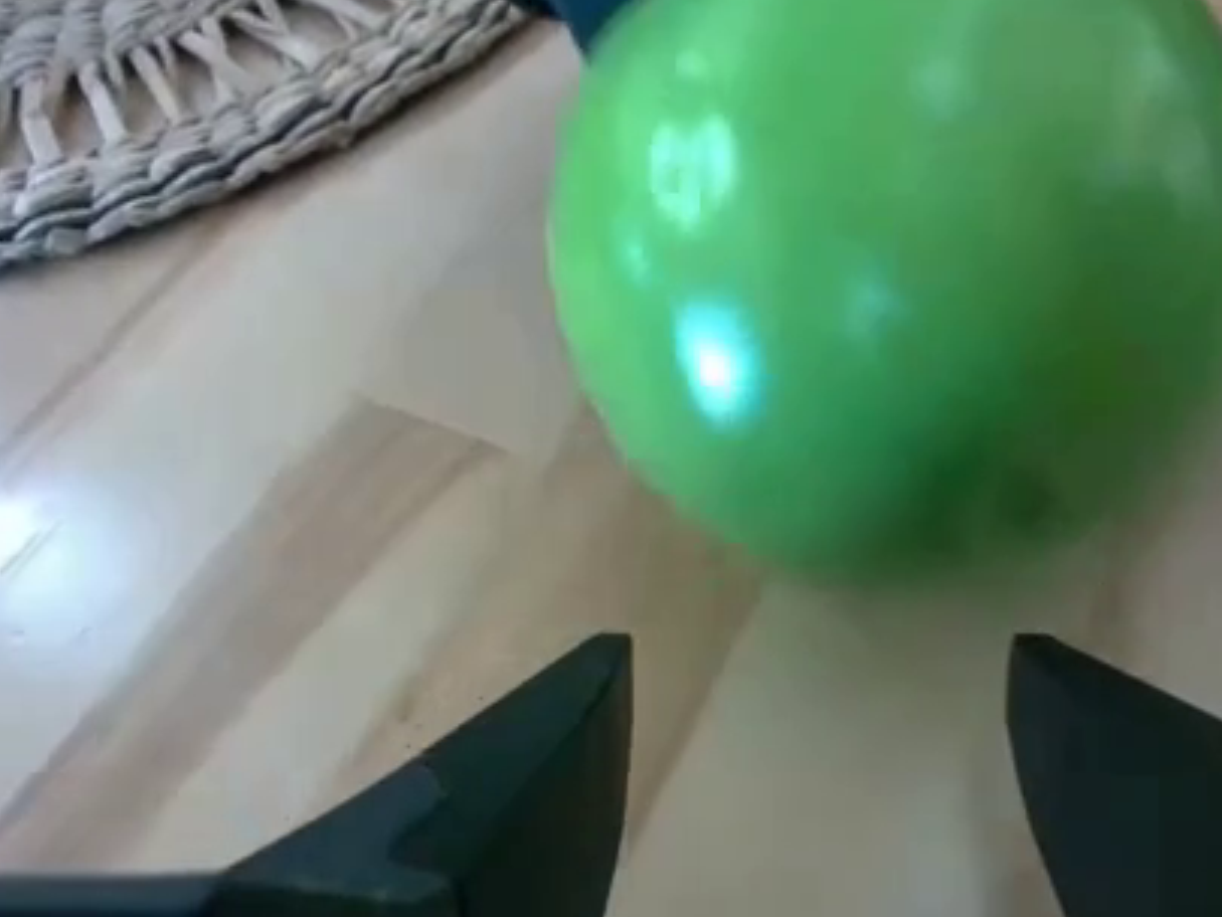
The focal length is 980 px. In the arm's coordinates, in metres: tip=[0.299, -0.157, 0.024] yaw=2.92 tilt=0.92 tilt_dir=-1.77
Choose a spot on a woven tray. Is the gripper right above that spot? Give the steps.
Woven tray: at (4, 131)
Going straight down, the gripper lands at: (817, 742)
Gap right in the image ≈ -0.172 m
Gap up in the image ≈ 0.143 m
Image right, in the arm's axes = (cos(yaw), sin(yaw)) = (cos(2.92), sin(2.92)) = (-0.976, 0.220)
Image up, in the arm's axes = (-sin(yaw), cos(yaw)) = (-0.220, -0.976)
Move = gap right * image right + gap up * image up = -0.172 * (-0.976, 0.220) + 0.143 * (-0.220, -0.976) = (0.136, -0.177) m
New position = tip + move = (0.299, -0.157) + (0.136, -0.177) = (0.435, -0.334) m
Length of the move = sqrt(0.136^2 + (-0.177)^2) = 0.223 m
Lined up (within 0.02 m)? 0.223 >= 0.02, so no
